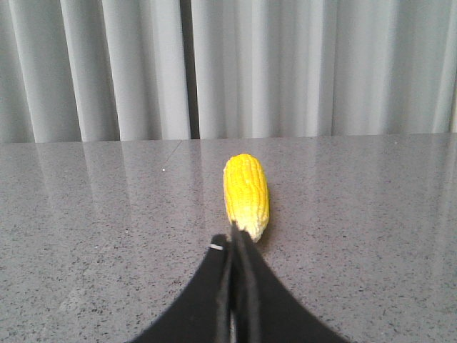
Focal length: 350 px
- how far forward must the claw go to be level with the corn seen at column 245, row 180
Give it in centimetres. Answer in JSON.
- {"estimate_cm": 25.2}
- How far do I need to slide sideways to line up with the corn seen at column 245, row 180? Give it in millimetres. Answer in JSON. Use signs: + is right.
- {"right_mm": 16}
